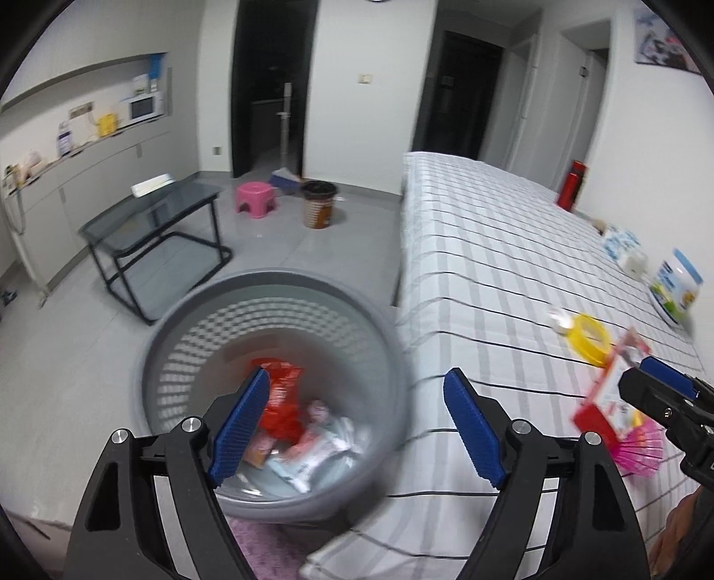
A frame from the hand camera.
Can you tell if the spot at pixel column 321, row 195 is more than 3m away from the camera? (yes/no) no
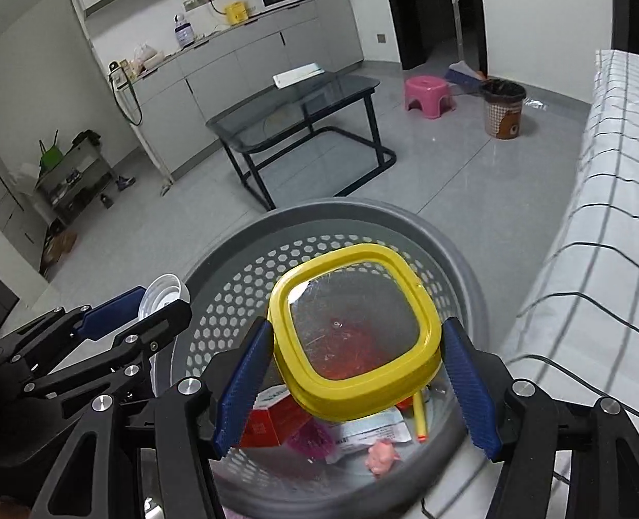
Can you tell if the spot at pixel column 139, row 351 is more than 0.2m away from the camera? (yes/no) no
